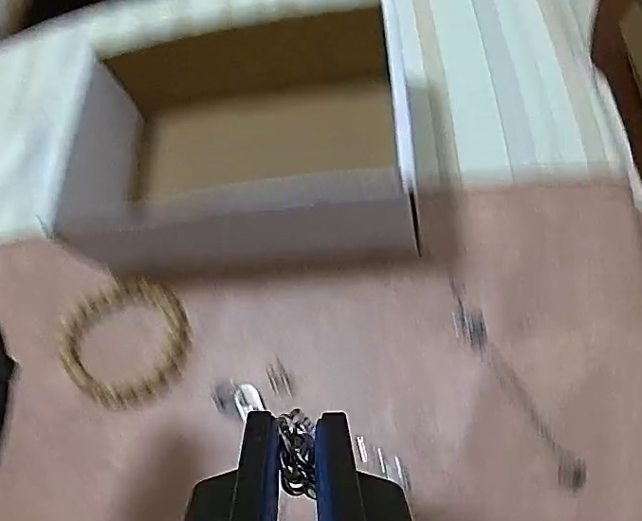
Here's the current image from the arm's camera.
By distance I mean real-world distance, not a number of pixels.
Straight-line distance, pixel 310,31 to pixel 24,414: 27.8 cm.
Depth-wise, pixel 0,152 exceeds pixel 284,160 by 5.5 cm.
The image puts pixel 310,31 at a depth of 30.9 cm.
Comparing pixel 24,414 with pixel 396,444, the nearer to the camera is pixel 396,444.
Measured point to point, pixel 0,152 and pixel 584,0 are 46.4 cm apart.
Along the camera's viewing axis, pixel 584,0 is 39.1 cm out.
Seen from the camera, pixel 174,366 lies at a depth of 30.1 cm.
